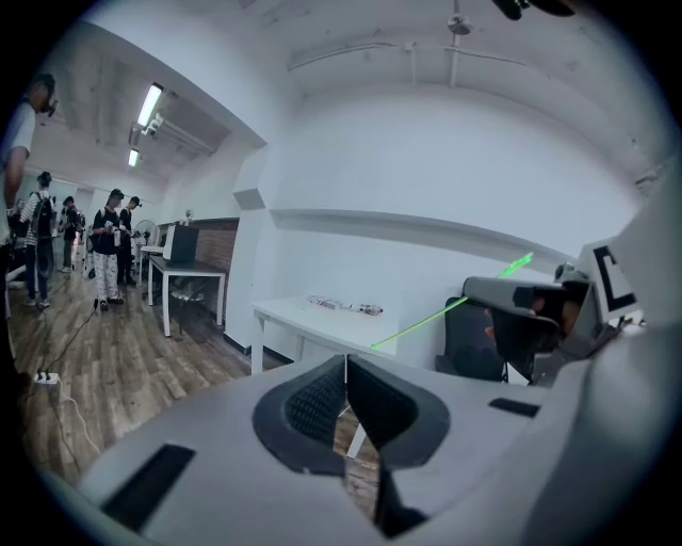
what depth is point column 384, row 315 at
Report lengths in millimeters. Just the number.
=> 1162
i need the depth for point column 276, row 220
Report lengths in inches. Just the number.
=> 60
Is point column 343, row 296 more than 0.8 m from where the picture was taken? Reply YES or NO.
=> YES.
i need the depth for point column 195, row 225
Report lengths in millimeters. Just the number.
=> 2381
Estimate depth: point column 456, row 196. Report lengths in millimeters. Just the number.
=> 885
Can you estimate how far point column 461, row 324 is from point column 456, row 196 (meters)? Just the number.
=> 0.83
